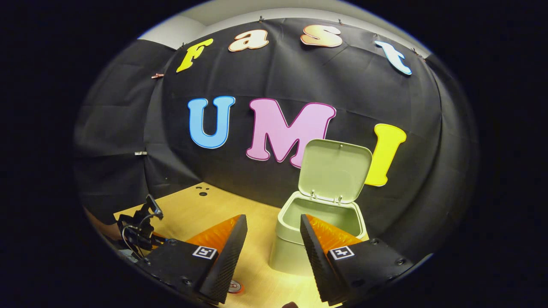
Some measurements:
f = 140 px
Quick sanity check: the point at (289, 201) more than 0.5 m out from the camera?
no
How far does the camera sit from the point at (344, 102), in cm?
about 42.3 cm
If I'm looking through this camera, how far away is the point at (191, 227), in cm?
about 44.0 cm
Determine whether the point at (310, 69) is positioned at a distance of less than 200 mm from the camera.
no
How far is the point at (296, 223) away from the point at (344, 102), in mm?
about 531 mm
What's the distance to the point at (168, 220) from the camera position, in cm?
about 42.4 cm
